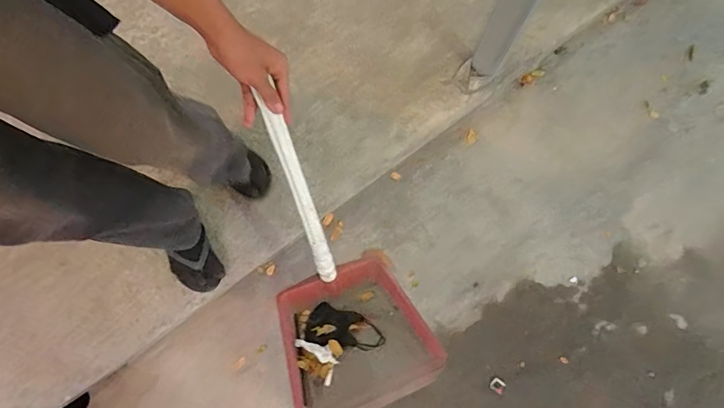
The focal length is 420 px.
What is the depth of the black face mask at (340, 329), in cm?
80.9
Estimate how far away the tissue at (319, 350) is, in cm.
76.8
